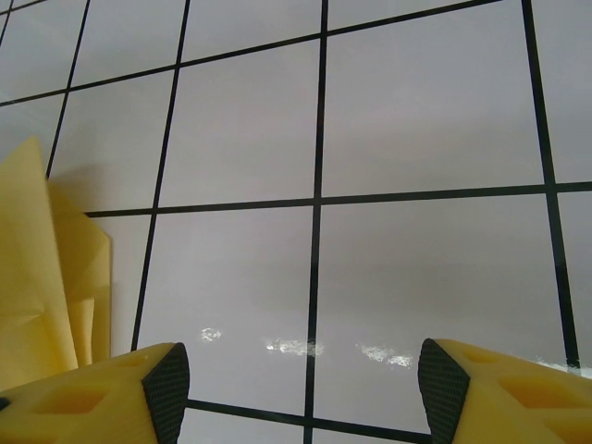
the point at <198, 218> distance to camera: 20.3 cm
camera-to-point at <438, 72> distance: 17.8 cm
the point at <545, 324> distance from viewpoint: 13.8 cm
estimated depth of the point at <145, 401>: 7.0 cm
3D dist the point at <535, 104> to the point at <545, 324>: 9.4 cm
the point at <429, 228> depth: 16.1 cm
